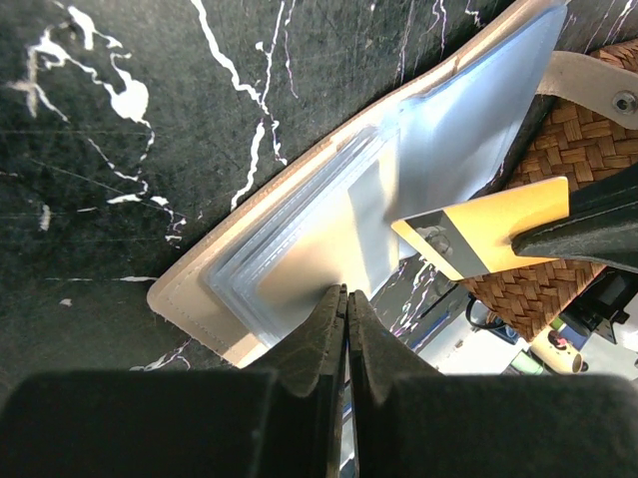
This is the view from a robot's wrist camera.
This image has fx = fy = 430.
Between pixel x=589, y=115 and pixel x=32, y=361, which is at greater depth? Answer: Pixel x=589, y=115
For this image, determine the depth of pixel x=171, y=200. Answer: 0.088 m
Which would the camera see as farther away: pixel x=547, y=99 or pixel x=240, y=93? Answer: Pixel x=547, y=99
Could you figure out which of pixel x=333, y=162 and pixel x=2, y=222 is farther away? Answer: Pixel x=333, y=162
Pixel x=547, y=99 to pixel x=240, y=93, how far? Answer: 0.197 m
